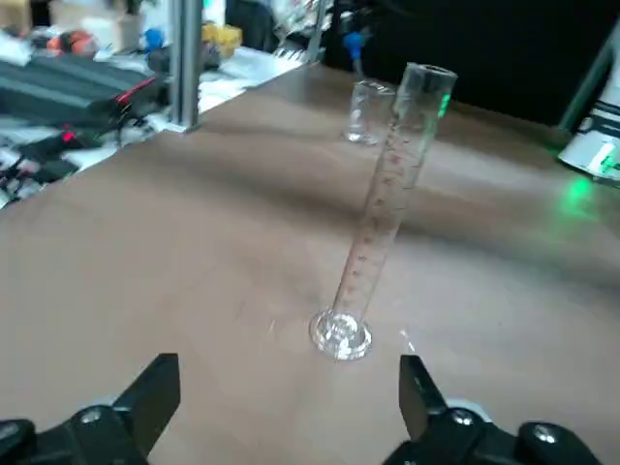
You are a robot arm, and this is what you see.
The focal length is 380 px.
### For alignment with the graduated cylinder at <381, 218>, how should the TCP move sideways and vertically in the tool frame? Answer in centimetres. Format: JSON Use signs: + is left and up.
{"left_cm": -5.7, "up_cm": 4.9}

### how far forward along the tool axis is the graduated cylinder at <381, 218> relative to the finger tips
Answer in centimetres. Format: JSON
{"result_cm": 12.9}

